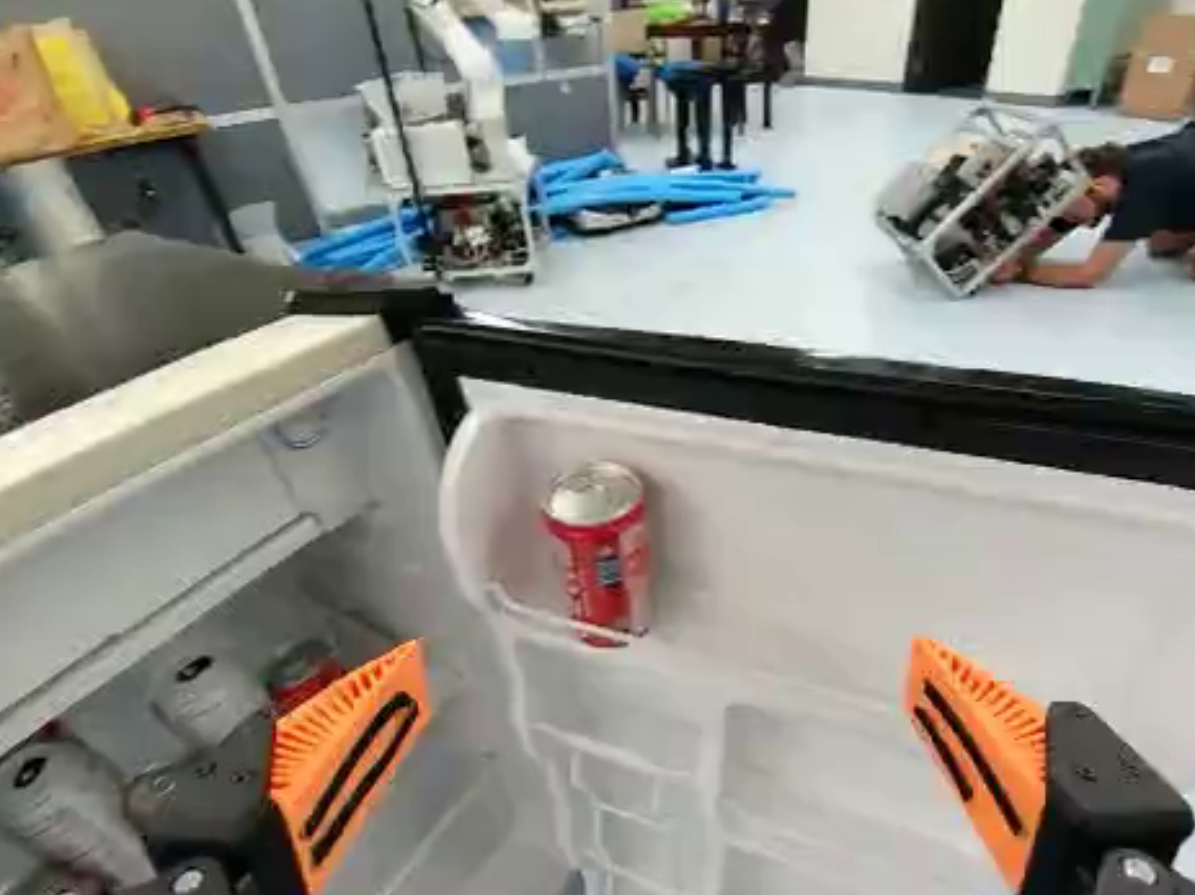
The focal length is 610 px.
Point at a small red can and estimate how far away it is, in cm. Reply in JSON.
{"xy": [594, 506], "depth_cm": 32.4}
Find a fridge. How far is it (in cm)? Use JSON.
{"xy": [329, 468], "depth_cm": 44.3}
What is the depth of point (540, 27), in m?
2.36
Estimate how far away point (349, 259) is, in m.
2.78
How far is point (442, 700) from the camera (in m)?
0.65
